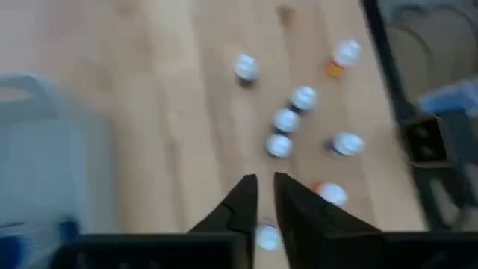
[request] how far ahead along the gripper direction is the white cap seen at (279, 143)
In meters, please.
[reply] About 0.079m
[request] To line the hand up with the orange-banded bottle seen at (346, 56), how far left or right, and how far up or down, in meters?
[reply] 0.081m to the right, then 0.050m up
[request] In gripper-forward terms, how far away is the orange-banded bottle seen at (346, 56) from the tips, in meters?
[reply] About 0.125m
[request] Relative to where the hand is now, is the white cap seen at (279, 143) left or right?
[reply] Right
